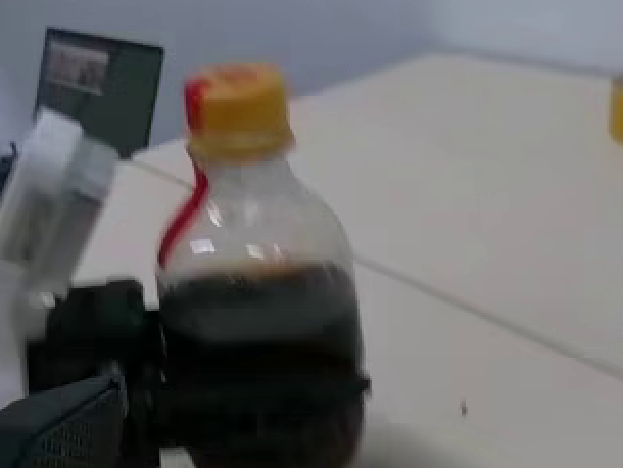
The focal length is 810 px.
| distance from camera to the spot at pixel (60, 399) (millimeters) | 87 |
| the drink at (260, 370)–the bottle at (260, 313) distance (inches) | 0.8 |
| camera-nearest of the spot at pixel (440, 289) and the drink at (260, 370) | drink at (260, 370) |
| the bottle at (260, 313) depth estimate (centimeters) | 24.6 |
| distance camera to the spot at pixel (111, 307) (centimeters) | 25.4 |
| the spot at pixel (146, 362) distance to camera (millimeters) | 249 |
